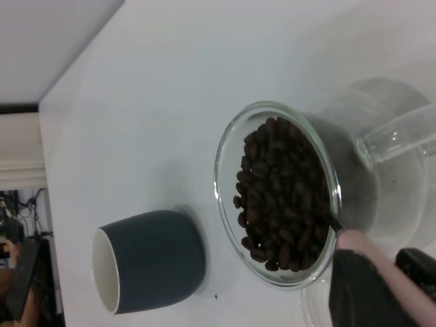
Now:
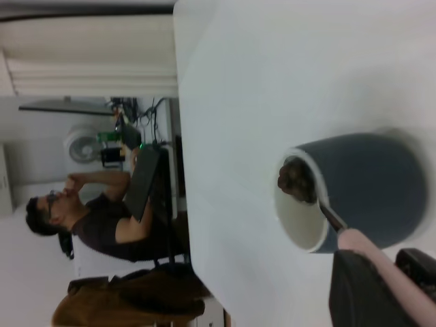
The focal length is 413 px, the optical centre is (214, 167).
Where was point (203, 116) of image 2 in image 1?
[67, 205]
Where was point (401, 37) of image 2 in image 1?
[177, 139]
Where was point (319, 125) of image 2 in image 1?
[143, 206]
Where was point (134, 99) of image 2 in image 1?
[15, 192]
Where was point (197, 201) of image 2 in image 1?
[68, 289]
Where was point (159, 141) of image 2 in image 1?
[39, 232]
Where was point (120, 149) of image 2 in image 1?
[3, 245]
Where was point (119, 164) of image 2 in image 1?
[4, 261]
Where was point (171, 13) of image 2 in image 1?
[37, 110]
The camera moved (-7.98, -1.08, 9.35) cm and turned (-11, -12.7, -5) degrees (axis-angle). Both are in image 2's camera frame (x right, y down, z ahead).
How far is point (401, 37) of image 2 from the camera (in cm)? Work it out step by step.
In image 1: (177, 139)
Lens distortion: small
With the camera's turn undone = (177, 139) rotated by (11, 12.7, 5) degrees = (276, 57)
Shift in x = 276 - 401 = -125 px
Pixels from centre = 276 - 214 = 62 px
Depth = (focal length × move right - pixels from centre × move ahead) / shift = (413 × (-7.98) - 62 × 9.35) / (-125) = (-3295.74 - 579.7) / (-125) = -3875.44 / (-125) = 31.0 cm
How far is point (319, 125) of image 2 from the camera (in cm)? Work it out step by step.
In image 1: (143, 206)
Lens distortion: small
With the camera's turn undone = (143, 206) rotated by (11, 12.7, 5) degrees = (236, 124)
Shift in x = 236 - 319 = -83 px
Pixels from centre = 236 - 214 = 22 px
Depth = (focal length × move right - pixels from centre × move ahead) / shift = (413 × (-7.98) - 22 × 9.35) / (-83) = (-3295.74 - 205.7) / (-83) = -3501.44 / (-83) = 42.2 cm
